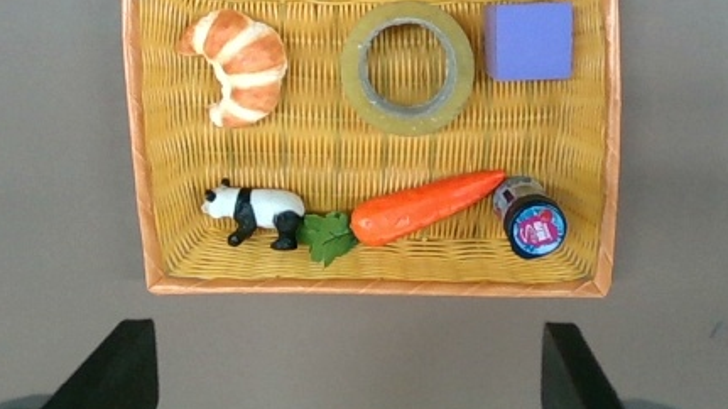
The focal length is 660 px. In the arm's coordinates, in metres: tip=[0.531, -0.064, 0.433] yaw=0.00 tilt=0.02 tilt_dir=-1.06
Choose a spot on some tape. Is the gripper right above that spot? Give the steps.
Tape: at (397, 119)
Going straight down, the gripper lands at: (374, 131)
Error right in the image ≈ 0.020 m
Error up in the image ≈ 0.016 m
Image right, in the arm's axes = (cos(yaw), sin(yaw)) = (cos(0.00), sin(0.00)) = (1.000, 0.000)
Image up, in the arm's axes = (-sin(yaw), cos(yaw)) = (0.000, 1.000)
Move = error right × image right + error up × image up = 0.020 × (1.000, 0.000) + 0.016 × (0.000, 1.000) = (0.020, 0.016) m
Target = tip + move = (0.531, -0.064) + (0.020, 0.016) = (0.551, -0.048) m
Length of the move = √(0.020² + 0.016²) = 0.026 m
Lined up (within 0.02 m)? 0.026 ≥ 0.02, so no
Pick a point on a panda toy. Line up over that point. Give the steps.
Panda toy: at (255, 208)
Going straight down, the gripper lands at: (374, 131)
Error right in the image ≈ -0.106 m
Error up in the image ≈ -0.061 m
Image right, in the arm's axes = (cos(yaw), sin(yaw)) = (cos(0.00), sin(0.00)) = (1.000, 0.000)
Image up, in the arm's axes = (-sin(yaw), cos(yaw)) = (0.000, 1.000)
Move = error right × image right + error up × image up = -0.106 × (1.000, 0.000) + (-0.061) × (0.000, 1.000) = (-0.106, -0.061) m
Target = tip + move = (0.531, -0.064) + (-0.106, -0.061) = (0.425, -0.125) m
Length of the move = √((-0.106)² + (-0.061)²) = 0.122 m
Already lined up (within 0.02 m)? 0.122 ≥ 0.02, so no
